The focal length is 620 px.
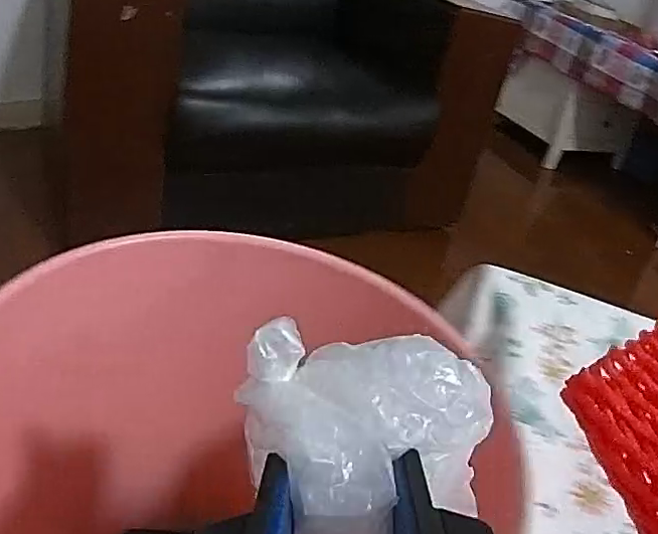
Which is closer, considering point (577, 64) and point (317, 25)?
point (317, 25)

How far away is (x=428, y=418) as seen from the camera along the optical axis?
0.125m

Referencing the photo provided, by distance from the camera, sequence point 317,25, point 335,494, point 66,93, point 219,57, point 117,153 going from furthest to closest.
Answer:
point 317,25 → point 219,57 → point 117,153 → point 66,93 → point 335,494

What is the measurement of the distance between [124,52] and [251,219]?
0.428m

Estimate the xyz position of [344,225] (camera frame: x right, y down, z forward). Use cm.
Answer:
(3.3, -8.8, 133.1)

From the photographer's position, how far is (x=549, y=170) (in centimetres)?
207.6

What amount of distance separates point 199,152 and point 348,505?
39.04 inches

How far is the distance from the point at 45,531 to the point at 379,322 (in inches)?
8.02

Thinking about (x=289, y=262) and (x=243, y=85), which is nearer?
(x=289, y=262)

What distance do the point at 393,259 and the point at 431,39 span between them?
482 mm

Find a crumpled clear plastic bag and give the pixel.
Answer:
[370, 419]

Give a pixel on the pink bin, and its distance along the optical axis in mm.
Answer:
(68, 379), 279 mm

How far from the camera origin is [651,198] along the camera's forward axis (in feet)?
6.872

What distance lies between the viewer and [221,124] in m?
1.036

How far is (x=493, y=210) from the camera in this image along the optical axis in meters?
1.686

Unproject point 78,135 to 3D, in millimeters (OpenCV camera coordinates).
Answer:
(-410, -221, 948)

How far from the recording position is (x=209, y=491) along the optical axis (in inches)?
14.75

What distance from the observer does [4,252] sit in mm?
1113

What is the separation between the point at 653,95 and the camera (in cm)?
163.8
